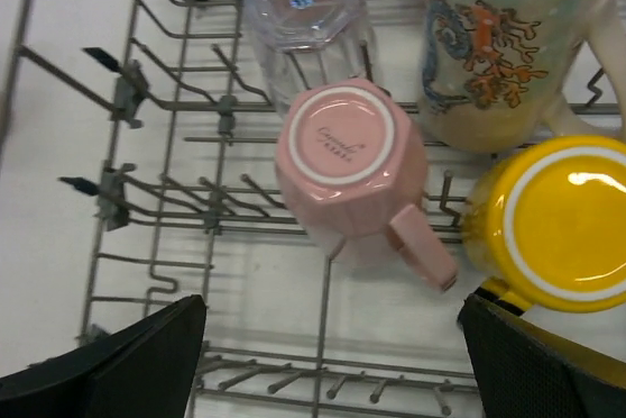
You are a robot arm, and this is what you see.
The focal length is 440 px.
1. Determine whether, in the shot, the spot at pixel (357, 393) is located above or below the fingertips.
Below.
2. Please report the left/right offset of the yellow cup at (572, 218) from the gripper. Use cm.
Right 10.9 centimetres.
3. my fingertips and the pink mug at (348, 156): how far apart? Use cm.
7.0 centimetres.
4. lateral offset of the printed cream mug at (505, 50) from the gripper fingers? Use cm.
Right 7.8 centimetres.
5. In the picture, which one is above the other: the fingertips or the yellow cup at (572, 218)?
The yellow cup at (572, 218).
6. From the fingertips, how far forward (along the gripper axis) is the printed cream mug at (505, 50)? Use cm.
11.1 centimetres.
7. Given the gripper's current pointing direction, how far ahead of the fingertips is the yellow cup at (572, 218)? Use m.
0.053 metres.
